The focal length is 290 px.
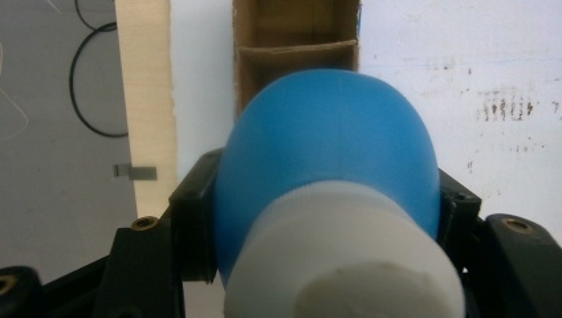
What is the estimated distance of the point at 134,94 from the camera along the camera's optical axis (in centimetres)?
41.5

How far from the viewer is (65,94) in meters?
1.031

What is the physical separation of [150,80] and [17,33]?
0.996 metres

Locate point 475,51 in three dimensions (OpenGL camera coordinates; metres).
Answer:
(0.253, 0.139, -0.369)

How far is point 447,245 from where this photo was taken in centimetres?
8.0

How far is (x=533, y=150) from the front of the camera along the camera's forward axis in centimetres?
38.5

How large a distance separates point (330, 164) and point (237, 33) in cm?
19.7

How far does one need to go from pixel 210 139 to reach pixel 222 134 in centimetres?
1.9

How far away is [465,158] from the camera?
39.1 centimetres

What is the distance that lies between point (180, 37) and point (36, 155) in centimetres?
105.8

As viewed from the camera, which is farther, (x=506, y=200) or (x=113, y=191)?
(x=113, y=191)

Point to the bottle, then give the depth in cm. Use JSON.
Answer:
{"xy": [332, 164], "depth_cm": 6.9}

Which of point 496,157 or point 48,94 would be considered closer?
point 496,157

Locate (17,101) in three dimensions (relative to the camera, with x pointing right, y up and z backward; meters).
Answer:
(-0.961, 0.210, -1.045)

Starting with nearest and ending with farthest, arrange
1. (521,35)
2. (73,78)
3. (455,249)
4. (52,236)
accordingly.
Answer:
(455,249) → (521,35) → (73,78) → (52,236)

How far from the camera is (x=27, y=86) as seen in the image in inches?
40.68

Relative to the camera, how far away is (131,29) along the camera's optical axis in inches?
15.68

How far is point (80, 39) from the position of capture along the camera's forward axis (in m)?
0.993
